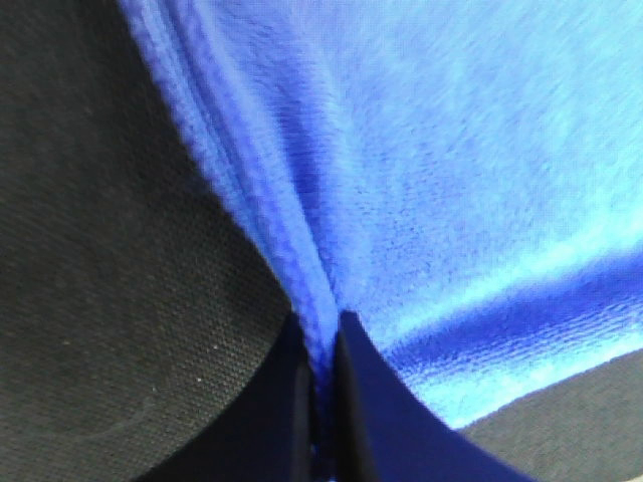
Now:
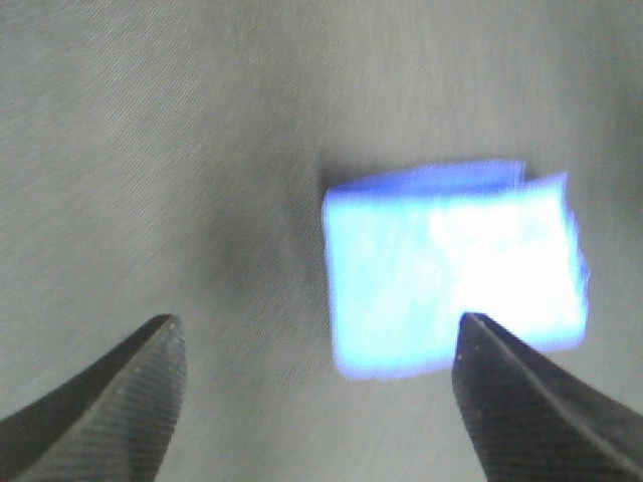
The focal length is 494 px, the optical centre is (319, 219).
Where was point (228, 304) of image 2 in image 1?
out of view
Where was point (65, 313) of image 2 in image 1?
out of view
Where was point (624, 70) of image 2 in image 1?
out of view
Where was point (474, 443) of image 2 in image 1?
on the gripper
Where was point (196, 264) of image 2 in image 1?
out of view
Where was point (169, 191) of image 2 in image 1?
out of view
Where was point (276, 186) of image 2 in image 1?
out of view
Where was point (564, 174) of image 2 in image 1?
out of view
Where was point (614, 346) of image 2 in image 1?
out of view
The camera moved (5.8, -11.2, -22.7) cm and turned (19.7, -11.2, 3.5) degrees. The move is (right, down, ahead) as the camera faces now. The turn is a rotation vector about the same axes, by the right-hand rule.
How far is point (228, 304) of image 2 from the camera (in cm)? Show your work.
In image 1: out of view, so can't triangulate
Depth by eye ~ 35.7 cm
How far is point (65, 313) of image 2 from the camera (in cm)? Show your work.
In image 1: out of view, so can't triangulate
Depth by eye ~ 34.0 cm
